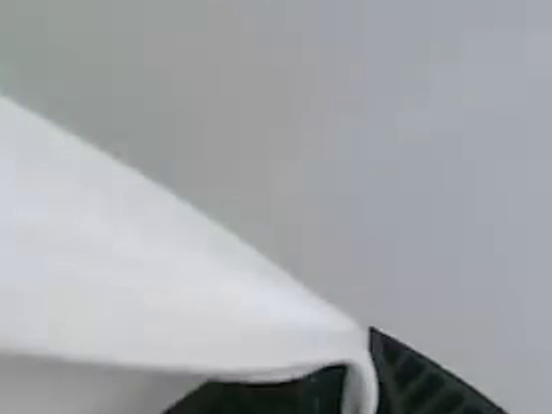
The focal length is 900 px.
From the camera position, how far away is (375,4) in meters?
0.50

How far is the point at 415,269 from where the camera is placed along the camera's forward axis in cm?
51.4

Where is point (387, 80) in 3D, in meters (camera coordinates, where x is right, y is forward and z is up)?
(0.064, 0.516, 0.073)

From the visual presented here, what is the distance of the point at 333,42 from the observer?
1.704ft

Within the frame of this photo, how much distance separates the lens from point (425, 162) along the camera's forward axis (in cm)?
51.1

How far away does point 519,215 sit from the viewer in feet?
1.60

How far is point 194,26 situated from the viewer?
0.54 meters

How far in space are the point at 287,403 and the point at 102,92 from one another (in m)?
0.49

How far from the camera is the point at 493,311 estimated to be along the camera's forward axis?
494mm

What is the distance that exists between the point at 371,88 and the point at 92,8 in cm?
17.6

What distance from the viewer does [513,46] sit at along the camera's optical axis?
0.49 m

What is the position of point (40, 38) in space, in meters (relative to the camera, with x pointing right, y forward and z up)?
(-0.143, 0.580, 0.104)

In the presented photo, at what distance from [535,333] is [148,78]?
0.908 ft

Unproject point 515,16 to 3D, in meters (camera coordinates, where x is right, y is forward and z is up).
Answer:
(0.130, 0.481, 0.104)

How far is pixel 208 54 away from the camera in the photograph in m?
0.55
